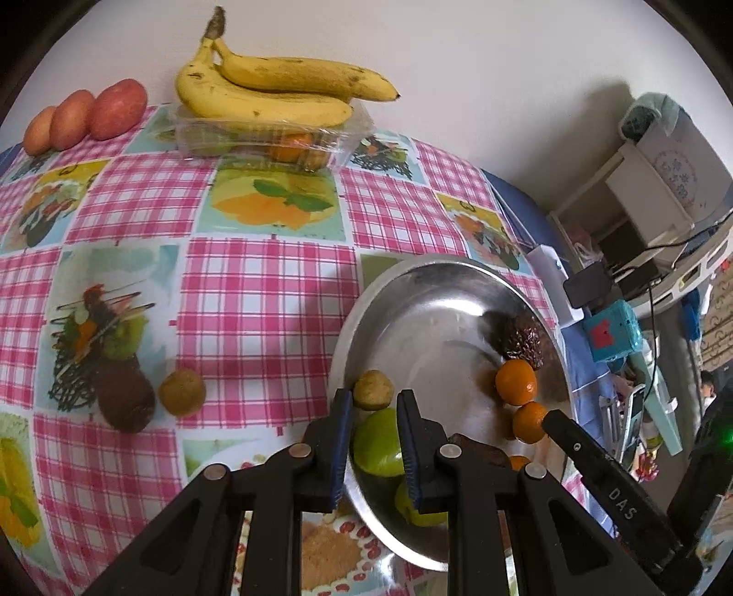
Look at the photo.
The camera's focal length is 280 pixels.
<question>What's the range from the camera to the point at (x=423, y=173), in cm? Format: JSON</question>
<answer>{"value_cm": 32.7}</answer>
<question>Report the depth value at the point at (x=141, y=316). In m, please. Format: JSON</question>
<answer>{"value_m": 0.131}</answer>
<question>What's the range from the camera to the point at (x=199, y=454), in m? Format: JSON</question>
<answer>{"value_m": 0.121}</answer>
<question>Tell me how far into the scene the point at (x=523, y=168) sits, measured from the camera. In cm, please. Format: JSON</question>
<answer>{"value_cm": 43.1}</answer>
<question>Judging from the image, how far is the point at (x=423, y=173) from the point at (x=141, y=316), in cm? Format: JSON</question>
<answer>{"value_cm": 34.5}</answer>
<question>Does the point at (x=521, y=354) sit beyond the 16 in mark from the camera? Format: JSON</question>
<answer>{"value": false}</answer>
